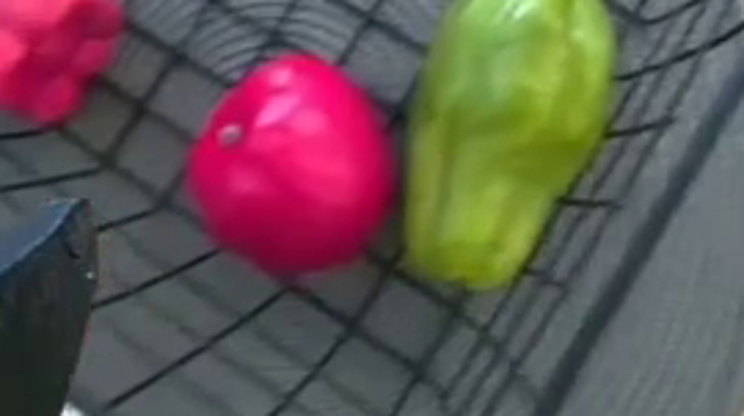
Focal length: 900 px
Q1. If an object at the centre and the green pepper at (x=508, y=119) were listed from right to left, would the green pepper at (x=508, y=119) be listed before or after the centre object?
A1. Before

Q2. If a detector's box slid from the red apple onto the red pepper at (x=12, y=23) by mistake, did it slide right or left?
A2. Left

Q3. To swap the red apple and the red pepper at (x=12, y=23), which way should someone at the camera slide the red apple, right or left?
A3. Left

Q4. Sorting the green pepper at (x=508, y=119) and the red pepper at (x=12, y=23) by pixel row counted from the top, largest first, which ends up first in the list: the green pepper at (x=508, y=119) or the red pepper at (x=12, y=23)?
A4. The green pepper

